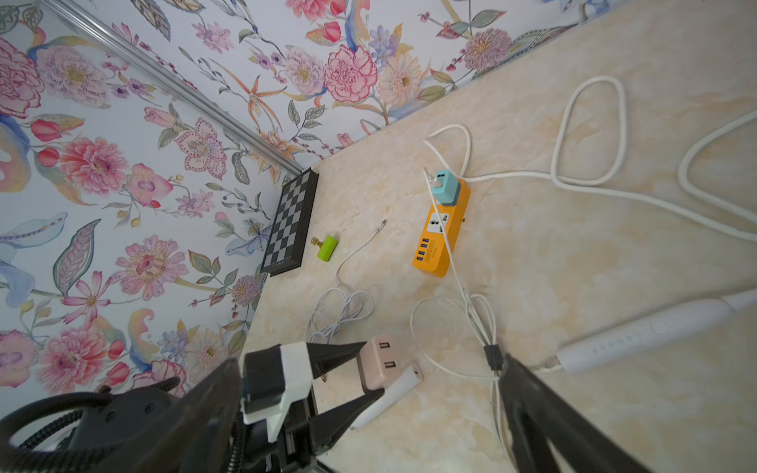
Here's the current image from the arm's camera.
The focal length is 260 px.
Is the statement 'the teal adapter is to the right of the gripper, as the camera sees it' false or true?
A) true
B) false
A) true
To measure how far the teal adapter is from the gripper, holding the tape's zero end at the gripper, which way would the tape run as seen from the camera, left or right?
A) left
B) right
B) right
